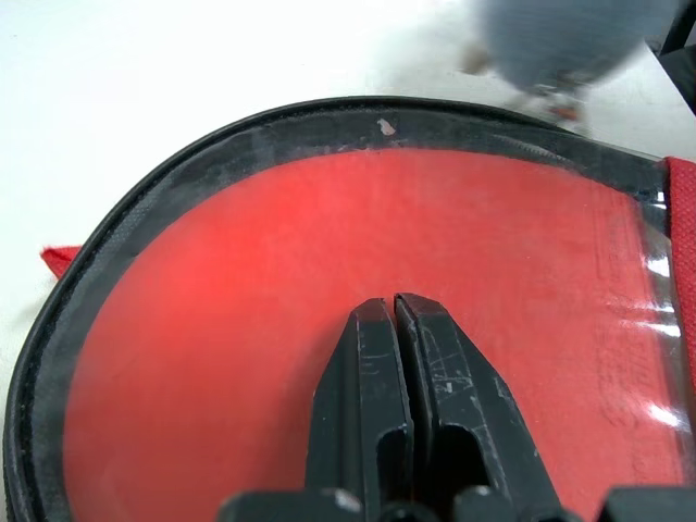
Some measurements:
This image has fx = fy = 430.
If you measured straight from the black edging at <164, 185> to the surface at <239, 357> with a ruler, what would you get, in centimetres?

About 6.0 cm.

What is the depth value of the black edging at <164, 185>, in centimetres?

About 12.8 cm.

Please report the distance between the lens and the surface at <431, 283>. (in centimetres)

About 11.5 cm.

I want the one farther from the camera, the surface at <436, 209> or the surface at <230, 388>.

The surface at <436, 209>.

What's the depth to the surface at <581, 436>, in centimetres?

About 9.5 cm.

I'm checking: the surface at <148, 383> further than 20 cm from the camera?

No.

